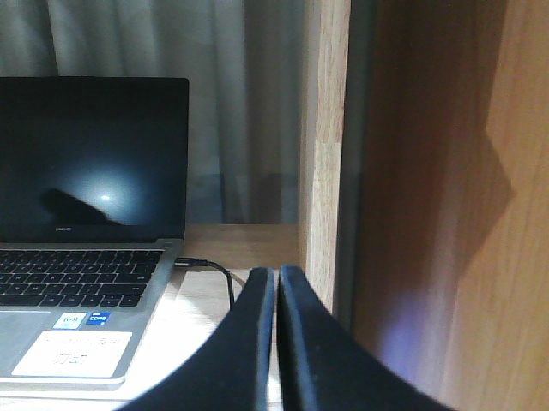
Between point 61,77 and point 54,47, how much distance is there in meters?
0.116

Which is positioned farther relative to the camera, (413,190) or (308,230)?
(413,190)

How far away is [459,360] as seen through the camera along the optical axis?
1.253 ft

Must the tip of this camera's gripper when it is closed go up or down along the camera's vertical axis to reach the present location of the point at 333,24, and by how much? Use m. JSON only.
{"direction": "up", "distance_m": 0.128}

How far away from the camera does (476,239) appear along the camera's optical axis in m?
0.365

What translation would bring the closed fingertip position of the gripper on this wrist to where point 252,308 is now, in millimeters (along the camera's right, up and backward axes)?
(-5, 5, 29)

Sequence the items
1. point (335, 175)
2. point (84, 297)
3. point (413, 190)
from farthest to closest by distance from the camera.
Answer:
1. point (413, 190)
2. point (84, 297)
3. point (335, 175)

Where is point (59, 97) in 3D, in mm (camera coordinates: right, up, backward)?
(-272, 120, -538)

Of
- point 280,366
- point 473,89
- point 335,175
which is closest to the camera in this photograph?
point 280,366

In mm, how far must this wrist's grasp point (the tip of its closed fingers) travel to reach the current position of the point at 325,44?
179

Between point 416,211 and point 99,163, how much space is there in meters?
0.388

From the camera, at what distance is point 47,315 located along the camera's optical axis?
1.304 ft

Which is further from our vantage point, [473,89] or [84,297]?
[84,297]

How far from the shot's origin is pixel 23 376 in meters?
0.329

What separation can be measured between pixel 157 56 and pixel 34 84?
0.555 ft

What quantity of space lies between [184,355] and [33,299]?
0.173 metres

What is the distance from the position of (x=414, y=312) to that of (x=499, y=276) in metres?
0.193

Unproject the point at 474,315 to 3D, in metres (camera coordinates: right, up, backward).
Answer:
(0.165, -0.103, -0.358)

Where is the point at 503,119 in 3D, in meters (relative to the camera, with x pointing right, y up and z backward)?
(0.170, 0.055, -0.322)

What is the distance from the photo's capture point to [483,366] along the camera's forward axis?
34.4cm

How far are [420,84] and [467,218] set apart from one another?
17.3 cm

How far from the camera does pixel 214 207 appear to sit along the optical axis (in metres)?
0.687

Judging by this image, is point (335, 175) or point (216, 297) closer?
point (335, 175)

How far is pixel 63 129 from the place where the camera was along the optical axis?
0.533 m

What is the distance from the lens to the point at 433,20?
0.434 metres

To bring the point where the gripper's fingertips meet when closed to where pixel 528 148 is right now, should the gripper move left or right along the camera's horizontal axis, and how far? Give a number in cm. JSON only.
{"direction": "right", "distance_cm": 17.5}

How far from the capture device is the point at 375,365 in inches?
2.88
